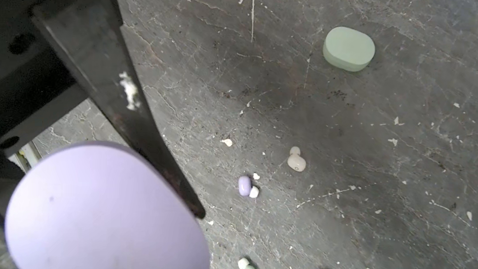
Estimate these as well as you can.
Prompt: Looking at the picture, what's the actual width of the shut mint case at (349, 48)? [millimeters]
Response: 59 mm wide.

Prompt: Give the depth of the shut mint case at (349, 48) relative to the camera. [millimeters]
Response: Looks like 360 mm.

